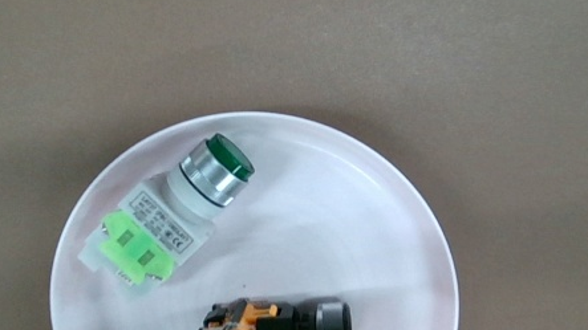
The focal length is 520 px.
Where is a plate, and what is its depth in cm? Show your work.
Position in the image: (329, 221)
Opposite edges: (51, 302), (457, 302)
Span in pixels = 457 − 51 = 406 px
True span ≈ 18.4 cm
Depth = focal length × true span ÷ span in pixels = 520 × 18.4 ÷ 406 = 23.6 cm
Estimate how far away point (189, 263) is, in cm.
24.7
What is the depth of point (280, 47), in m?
0.226
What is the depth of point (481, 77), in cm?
22.9
